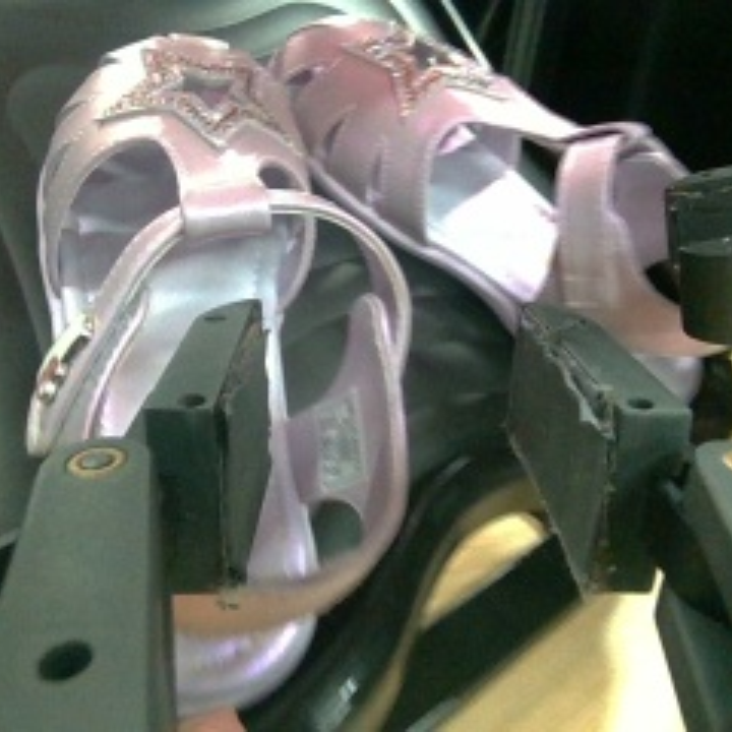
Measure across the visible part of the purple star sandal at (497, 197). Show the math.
True size ≈ 5.7 cm
Opposite edges: (464, 279), (536, 104)
Size in pixels = √((536 - 464)² + (279 - 104)²) = 189 px
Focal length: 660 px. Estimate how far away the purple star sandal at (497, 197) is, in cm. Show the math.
Distance = focal length · true size / size in pixels = 660 · 5.7 / 189 = 19.9 cm
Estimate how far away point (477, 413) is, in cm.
19.8
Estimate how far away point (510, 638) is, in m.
0.250
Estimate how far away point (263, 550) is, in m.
0.145
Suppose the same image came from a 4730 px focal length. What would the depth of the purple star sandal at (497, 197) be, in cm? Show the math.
Distance = focal length · true size / size in pixels = 4730 · 5.7 / 189 = 142.7 cm
